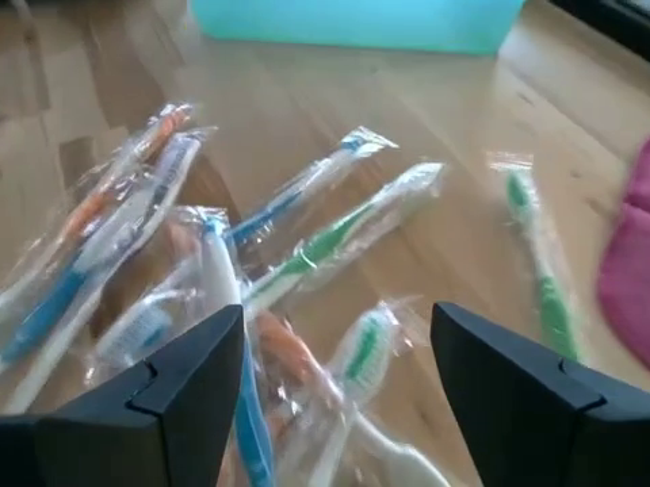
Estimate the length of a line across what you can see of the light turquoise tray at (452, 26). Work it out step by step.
Actual span ~ 22.8 cm
Edge pixels: (201, 27), (511, 27)
Span in the image = 511 - 201 = 310 px
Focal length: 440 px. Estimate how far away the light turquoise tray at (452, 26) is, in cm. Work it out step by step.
Distance = focal length * actual span / span in the image = 440 * 22.8 / 310 = 32.4 cm
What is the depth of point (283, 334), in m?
0.192
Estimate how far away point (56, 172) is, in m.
0.261
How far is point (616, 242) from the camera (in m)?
0.221
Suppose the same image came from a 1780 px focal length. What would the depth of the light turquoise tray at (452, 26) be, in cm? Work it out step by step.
Distance = focal length * actual span / span in the image = 1780 * 22.8 / 310 = 130.9 cm
